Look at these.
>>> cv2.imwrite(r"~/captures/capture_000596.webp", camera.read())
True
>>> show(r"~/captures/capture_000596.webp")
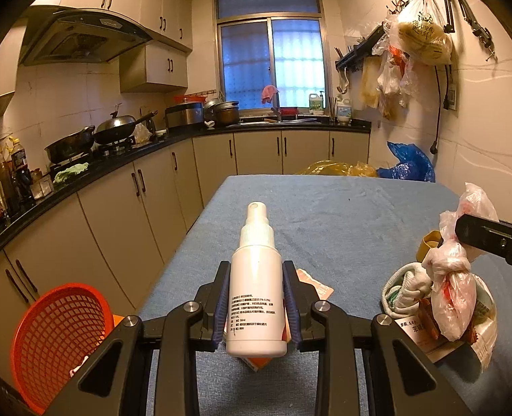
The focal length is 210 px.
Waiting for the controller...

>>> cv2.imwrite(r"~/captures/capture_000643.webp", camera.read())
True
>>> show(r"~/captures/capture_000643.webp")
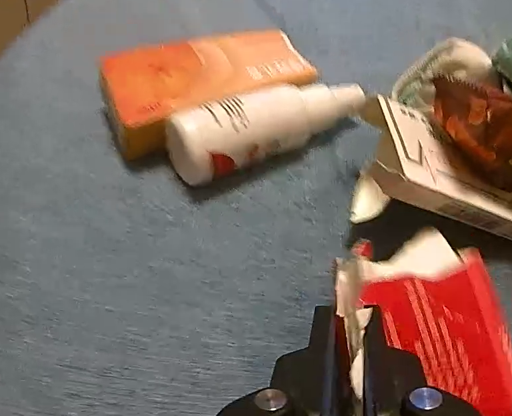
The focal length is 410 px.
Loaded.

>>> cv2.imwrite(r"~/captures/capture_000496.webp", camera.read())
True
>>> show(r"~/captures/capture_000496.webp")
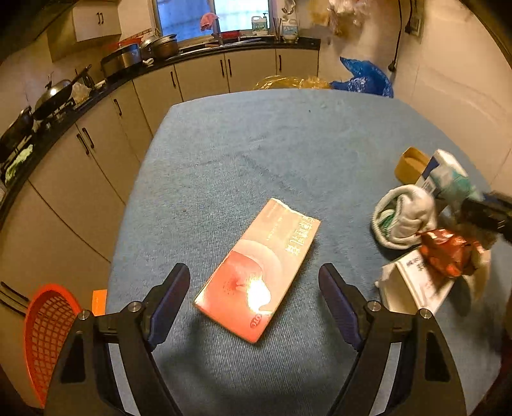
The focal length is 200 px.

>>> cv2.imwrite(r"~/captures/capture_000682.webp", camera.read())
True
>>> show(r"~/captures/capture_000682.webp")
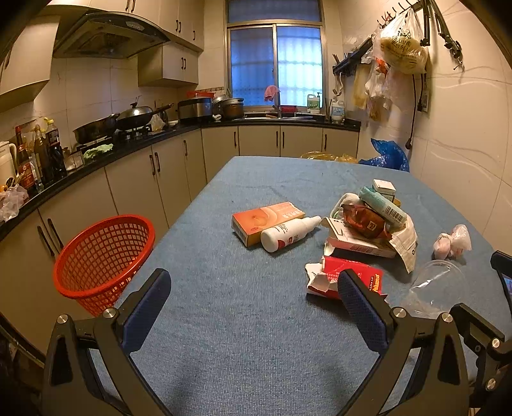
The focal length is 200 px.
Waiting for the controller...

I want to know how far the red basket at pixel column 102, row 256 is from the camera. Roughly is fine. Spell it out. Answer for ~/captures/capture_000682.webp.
Three hundred thirteen millimetres
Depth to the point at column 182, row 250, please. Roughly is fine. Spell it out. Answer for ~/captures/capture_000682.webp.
Two hundred fifty-four millimetres
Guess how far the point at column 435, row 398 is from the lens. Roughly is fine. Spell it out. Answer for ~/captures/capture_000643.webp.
Seventy millimetres
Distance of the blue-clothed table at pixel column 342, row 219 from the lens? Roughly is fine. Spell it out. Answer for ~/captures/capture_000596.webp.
Three hundred thirty-two millimetres
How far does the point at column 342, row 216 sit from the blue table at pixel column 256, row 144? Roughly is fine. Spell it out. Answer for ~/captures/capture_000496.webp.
One hundred forty-nine millimetres
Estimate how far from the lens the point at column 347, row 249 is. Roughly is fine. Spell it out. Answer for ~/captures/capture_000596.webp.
Two hundred sixty-one millimetres
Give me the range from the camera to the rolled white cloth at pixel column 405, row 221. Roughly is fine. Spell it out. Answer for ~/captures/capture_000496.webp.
One hundred seventeen millimetres
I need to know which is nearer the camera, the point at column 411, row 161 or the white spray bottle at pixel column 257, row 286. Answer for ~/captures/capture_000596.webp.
The white spray bottle at pixel column 257, row 286
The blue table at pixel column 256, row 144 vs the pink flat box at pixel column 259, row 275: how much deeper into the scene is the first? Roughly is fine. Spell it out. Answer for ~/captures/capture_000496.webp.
One hundred thirty-five millimetres
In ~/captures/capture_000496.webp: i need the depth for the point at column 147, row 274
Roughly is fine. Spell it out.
One hundred forty-nine millimetres
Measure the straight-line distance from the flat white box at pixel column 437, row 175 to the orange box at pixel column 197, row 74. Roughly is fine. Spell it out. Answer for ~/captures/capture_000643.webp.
One hundred sixteen millimetres
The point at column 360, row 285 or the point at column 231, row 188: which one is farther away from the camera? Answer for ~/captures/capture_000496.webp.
The point at column 231, row 188
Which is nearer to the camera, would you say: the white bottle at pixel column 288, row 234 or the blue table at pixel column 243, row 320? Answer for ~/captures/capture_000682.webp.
The blue table
